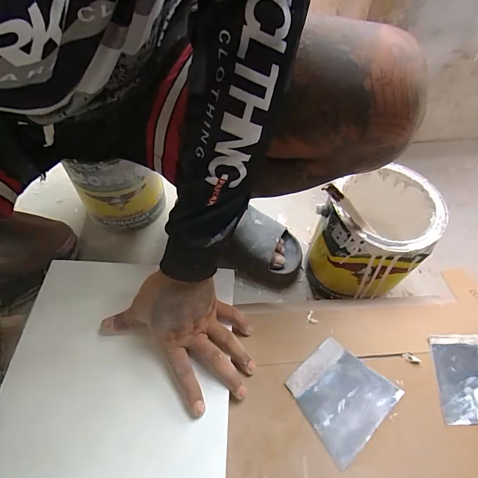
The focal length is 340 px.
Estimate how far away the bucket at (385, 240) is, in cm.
56.5
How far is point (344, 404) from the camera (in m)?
0.388
